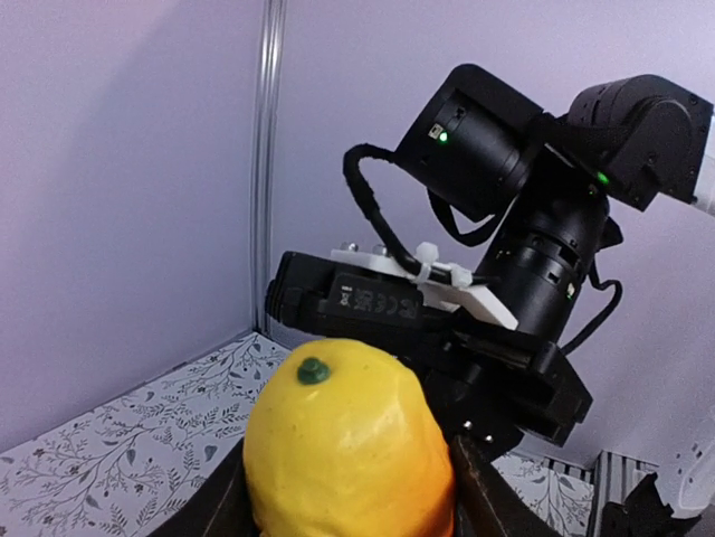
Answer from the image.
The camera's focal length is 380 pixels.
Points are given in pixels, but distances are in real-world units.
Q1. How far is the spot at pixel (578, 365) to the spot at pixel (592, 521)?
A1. 237 millimetres.

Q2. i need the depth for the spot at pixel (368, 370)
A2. 78 millimetres.

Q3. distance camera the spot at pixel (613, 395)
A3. 471 millimetres.

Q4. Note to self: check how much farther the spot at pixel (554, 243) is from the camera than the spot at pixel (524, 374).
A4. 32 millimetres.

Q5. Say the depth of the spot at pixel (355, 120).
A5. 599 millimetres.

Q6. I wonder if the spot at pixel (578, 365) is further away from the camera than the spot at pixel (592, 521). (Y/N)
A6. Y.

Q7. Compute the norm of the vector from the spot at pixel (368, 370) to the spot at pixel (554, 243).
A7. 136 millimetres.

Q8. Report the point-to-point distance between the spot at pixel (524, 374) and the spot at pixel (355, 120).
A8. 544 millimetres.

